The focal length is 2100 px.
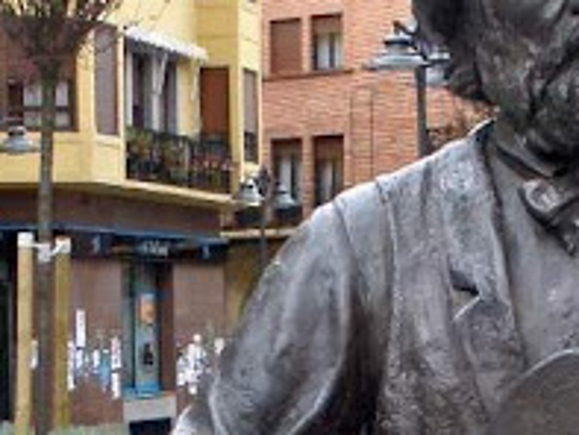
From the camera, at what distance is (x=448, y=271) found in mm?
2458

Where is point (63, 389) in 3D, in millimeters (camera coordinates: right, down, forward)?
(-1323, 1013, 12536)

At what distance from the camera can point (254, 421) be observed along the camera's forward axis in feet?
8.22

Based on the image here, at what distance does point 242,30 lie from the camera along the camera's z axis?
40369 millimetres

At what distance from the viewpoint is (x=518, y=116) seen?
2423 millimetres

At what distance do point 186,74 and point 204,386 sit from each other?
36538 mm

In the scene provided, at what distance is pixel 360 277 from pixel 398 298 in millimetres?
57

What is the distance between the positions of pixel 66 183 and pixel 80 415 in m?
3.70

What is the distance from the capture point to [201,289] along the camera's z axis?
40177mm

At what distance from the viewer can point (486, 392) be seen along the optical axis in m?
2.38

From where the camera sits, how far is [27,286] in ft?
37.9

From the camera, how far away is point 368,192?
8.56 feet

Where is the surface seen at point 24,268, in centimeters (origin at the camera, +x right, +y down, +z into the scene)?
(-143, 28, 1166)

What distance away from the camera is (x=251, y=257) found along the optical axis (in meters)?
50.4

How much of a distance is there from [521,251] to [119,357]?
3387cm

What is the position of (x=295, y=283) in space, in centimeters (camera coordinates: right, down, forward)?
(1, 8, 254)
